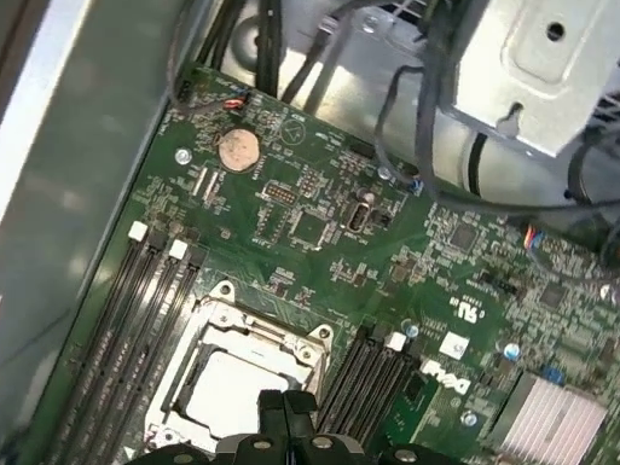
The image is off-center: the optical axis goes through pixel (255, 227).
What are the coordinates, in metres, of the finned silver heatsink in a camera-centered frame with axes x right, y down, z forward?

[0.158, 0.106, 0.251]

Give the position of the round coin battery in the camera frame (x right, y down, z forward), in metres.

[-0.009, -0.038, 0.233]

